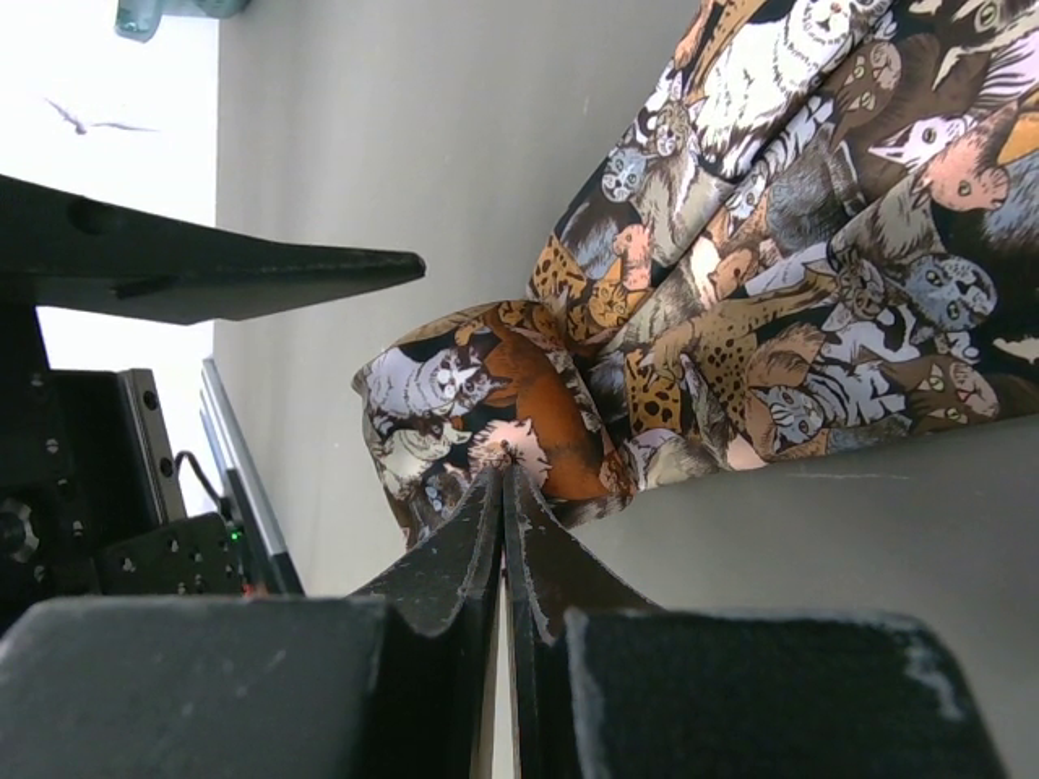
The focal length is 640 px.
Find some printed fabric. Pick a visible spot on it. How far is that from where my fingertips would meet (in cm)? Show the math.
Where the fingertips would meet: at (503, 481), depth ≈ 14.9 cm
Printed fabric: at (791, 275), depth ≈ 11.8 cm
Ahead = object depth - fingertip depth = 11.8 - 14.9 = -3.1 cm
Right of the fingertips ≈ 5.4 cm
Down from the fingertips ≈ -4.2 cm
Total distance = sqrt(ahead^2 + right^2 + down^2) = sqrt((-3.1)^2 + 5.4^2 + (-4.2)^2) = 7.5 cm
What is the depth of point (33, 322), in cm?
14.0
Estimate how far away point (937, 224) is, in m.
0.089
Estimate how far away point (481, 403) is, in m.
0.147
